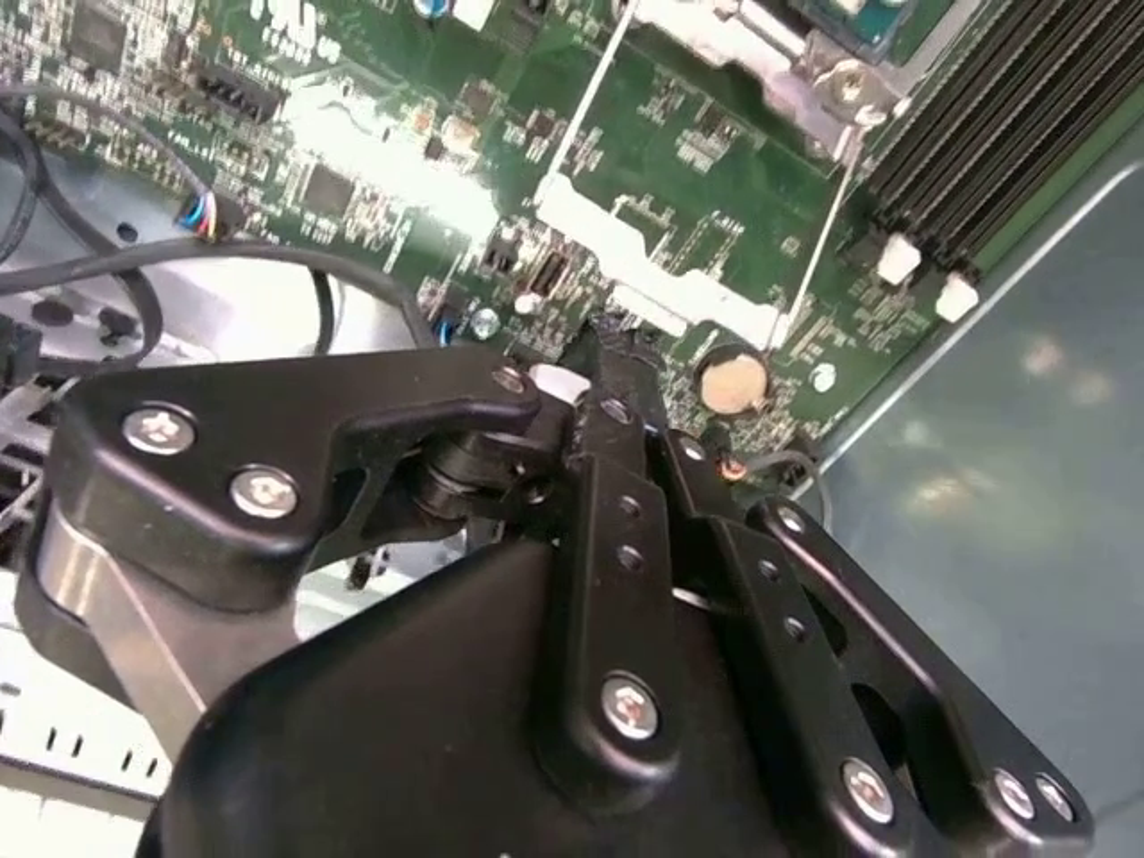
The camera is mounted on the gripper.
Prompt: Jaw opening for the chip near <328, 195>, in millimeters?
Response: 11 mm.

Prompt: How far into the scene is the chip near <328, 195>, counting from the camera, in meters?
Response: 0.182 m.

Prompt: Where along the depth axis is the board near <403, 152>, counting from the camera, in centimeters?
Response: 17.6 cm.

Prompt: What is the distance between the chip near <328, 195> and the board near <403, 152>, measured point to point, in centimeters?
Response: 2.3 cm.

